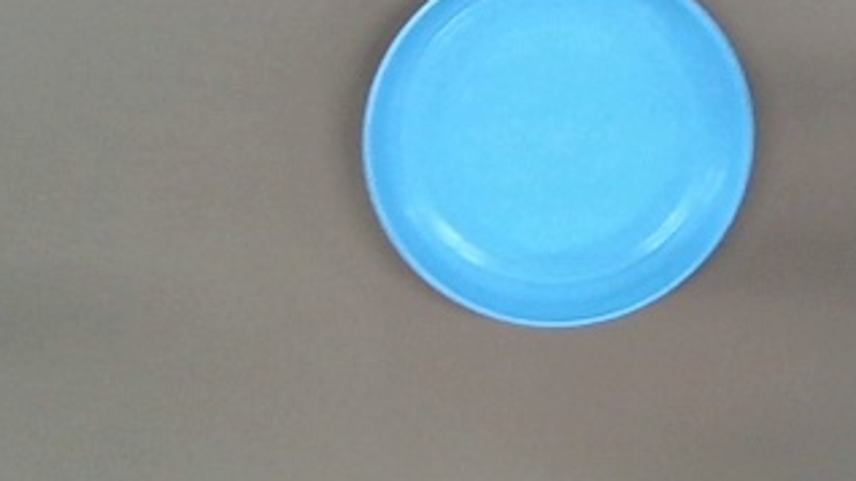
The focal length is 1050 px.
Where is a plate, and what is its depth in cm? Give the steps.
Pixel: (557, 128)
Endpoints: (365, 139), (752, 139)
Size in the image = 752 - 365 = 387 px
Physical size ~ 19.8 cm
Depth = focal length * physical size / size in the image = 1050 * 19.8 / 387 = 53.7 cm
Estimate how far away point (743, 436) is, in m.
0.613
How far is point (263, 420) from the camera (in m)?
0.587
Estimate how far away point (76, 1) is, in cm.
51.2
